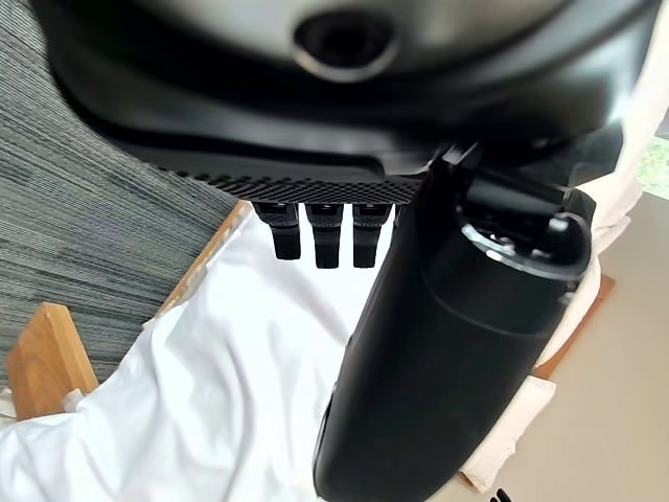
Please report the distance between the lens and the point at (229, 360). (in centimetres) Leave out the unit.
37.2

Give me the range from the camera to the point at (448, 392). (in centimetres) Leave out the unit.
6.4

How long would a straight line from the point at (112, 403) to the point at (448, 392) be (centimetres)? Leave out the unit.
47.0

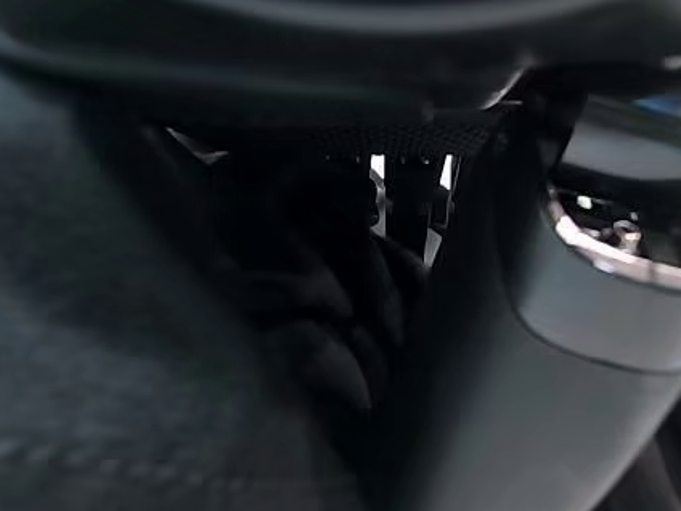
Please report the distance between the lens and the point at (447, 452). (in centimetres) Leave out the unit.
6.9

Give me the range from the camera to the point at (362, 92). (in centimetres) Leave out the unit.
6.1

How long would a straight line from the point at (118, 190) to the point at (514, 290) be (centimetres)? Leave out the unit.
5.4

